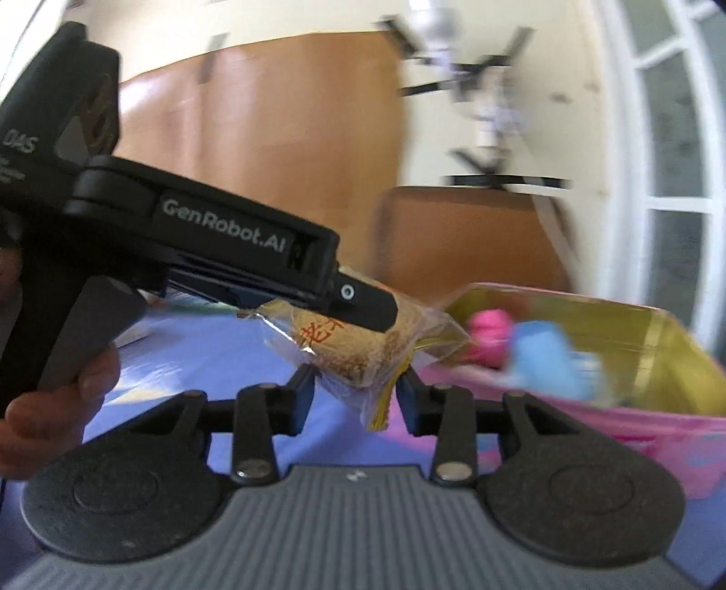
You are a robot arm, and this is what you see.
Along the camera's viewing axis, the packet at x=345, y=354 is 12.6 cm out.
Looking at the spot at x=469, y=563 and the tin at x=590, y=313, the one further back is the tin at x=590, y=313.
